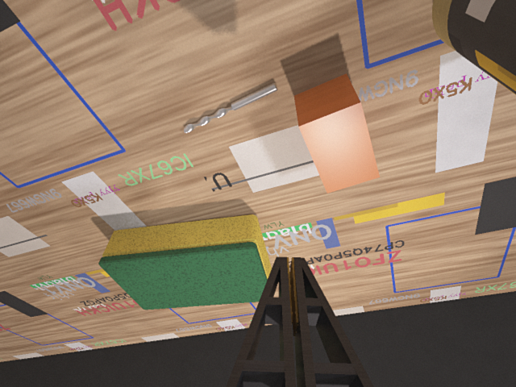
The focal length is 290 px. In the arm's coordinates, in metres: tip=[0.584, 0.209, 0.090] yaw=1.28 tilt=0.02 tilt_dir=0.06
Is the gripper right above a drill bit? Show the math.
Drill bit: pixel (234, 106)
Where the gripper would land: (280, 127)
Gap right in the image ≈ -0.024 m
Gap up in the image ≈ 0.015 m
Image right, in the arm's axes = (cos(yaw), sin(yaw)) = (cos(1.28), sin(1.28)) = (0.287, 0.958)
Image up, in the arm's axes = (-sin(yaw), cos(yaw)) = (-0.958, 0.287)
Move = gap right × image right + gap up × image up = -0.024 × (0.287, 0.958) + 0.015 × (-0.958, 0.287) = (-0.021, -0.019) m
New position = tip + move = (0.584, 0.209) + (-0.021, -0.019) = (0.563, 0.190) m
Distance to move = √((-0.021)² + (-0.019)²) = 0.028 m
Lined up (within 0.02 m)? 0.028 ≥ 0.02, so no
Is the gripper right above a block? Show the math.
Block: pixel (336, 134)
Where the gripper would land: (280, 127)
Gap right in the image ≈ 0.024 m
Gap up in the image ≈ 0.015 m (measured parallel to the ground, though from here the point appears below the landing spot)
Image right, in the arm's axes = (cos(yaw), sin(yaw)) = (cos(1.28), sin(1.28)) = (0.287, 0.958)
Image up, in the arm's axes = (-sin(yaw), cos(yaw)) = (-0.958, 0.287)
Move = gap right × image right + gap up × image up = 0.024 × (0.287, 0.958) + 0.015 × (-0.958, 0.287) = (-0.007, 0.027) m
New position = tip + move = (0.584, 0.209) + (-0.007, 0.027) = (0.577, 0.236) m
Distance to move = √((-0.007)² + 0.027²) = 0.028 m
Lined up (within 0.02 m)? 0.028 ≥ 0.02, so no
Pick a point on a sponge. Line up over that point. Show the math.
Sponge: pixel (189, 263)
Where the gripper would land: (280, 127)
Gap right in the image ≈ -0.059 m
Gap up in the image ≈ -0.089 m
Image right, in the arm's axes = (cos(yaw), sin(yaw)) = (cos(1.28), sin(1.28)) = (0.287, 0.958)
Image up, in the arm's axes = (-sin(yaw), cos(yaw)) = (-0.958, 0.287)
Move = gap right × image right + gap up × image up = -0.059 × (0.287, 0.958) + (-0.089) × (-0.958, 0.287) = (0.068, -0.082) m
New position = tip + move = (0.584, 0.209) + (0.068, -0.082) = (0.652, 0.127) m
Distance to move = √(0.068² + (-0.082)²) = 0.107 m
Lined up to begin with (within 0.02 m)? 0.107 ≥ 0.02, so no
